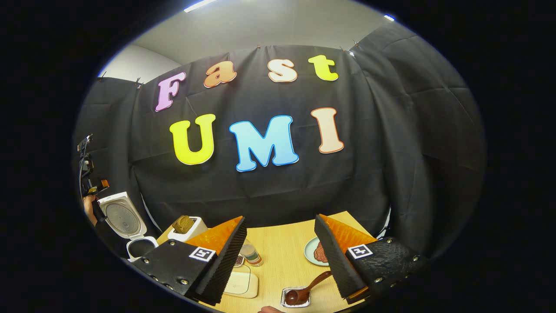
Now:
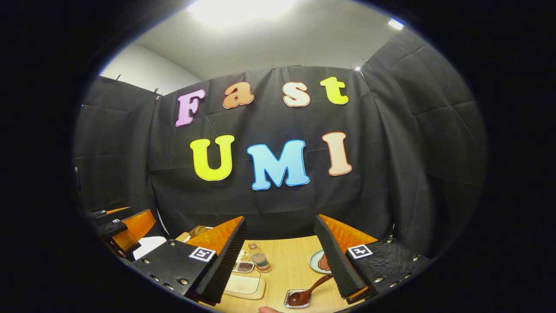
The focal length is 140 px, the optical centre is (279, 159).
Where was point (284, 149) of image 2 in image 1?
[270, 125]
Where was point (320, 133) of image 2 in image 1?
[309, 108]
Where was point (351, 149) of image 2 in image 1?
[342, 125]
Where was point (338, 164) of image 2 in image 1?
[328, 141]
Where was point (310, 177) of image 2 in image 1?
[299, 155]
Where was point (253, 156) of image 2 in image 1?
[236, 134]
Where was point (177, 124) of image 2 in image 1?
[157, 109]
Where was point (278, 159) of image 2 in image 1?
[263, 136]
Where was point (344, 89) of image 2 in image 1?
[333, 67]
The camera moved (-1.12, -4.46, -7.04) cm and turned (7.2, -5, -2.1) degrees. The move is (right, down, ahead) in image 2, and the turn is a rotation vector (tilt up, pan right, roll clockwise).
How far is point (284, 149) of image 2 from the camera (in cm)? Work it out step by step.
In image 1: (270, 125)
Lens distortion: small
With the camera's turn undone = (270, 125) rotated by (-7.2, 5, 2.1) degrees = (283, 143)
Parallax in y = 143 - 149 = -6 px, too small to triangulate
Depth ~ 84.0 cm
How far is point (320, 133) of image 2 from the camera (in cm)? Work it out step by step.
In image 1: (309, 108)
Lens distortion: too large to triangulate
Depth ~ 84.4 cm
